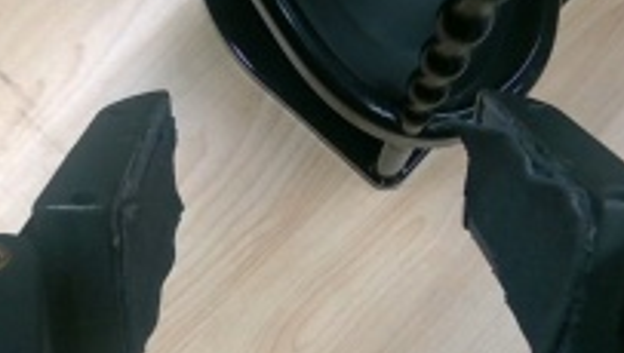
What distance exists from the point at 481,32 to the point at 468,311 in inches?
8.80

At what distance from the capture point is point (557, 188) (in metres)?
0.09

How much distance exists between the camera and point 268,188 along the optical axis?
392 millimetres

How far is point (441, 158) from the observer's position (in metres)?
0.40

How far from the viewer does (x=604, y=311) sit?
8.4 cm

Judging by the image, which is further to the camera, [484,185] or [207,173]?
[207,173]

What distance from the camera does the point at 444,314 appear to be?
37.9cm

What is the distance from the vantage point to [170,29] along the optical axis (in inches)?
16.17

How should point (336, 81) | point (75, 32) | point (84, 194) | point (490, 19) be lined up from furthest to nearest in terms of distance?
point (75, 32) > point (336, 81) > point (490, 19) > point (84, 194)

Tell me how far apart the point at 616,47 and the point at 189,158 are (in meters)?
0.27

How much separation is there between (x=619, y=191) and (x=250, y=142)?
325 millimetres

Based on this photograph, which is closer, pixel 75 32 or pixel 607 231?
pixel 607 231

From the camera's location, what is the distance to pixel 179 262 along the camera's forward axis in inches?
15.08

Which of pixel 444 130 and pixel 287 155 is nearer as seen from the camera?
pixel 444 130

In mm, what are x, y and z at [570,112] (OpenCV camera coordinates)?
(153, -39, 404)

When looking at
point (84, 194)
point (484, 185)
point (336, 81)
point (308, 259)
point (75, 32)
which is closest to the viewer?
point (84, 194)

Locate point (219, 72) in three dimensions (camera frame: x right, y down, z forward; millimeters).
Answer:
(-57, -64, 406)

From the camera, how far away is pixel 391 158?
0.35m

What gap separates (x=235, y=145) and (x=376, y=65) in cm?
13.8

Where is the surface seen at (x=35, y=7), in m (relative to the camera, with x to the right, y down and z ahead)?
(-0.176, -0.108, 0.411)

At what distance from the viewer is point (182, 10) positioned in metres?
0.41

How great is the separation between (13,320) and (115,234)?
17mm
